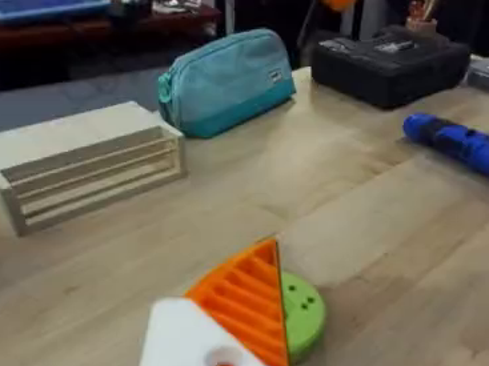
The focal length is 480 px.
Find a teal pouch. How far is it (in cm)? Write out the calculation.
Position in the image: (227, 79)
Edge pixels: (206, 44), (242, 121)
Apparent size = √((242 - 206)² + (121 - 44)²) = 85 px
Actual size ≈ 10.5 cm
Depth = focal length · actual size / apparent size = 480 · 10.5 / 85 = 59.3 cm
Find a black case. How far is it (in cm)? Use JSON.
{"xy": [389, 63], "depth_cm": 71.9}
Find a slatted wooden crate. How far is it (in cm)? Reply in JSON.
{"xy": [77, 160], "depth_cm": 48.5}
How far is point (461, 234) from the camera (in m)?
0.493
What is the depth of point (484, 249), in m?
0.475
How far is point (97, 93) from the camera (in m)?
1.352
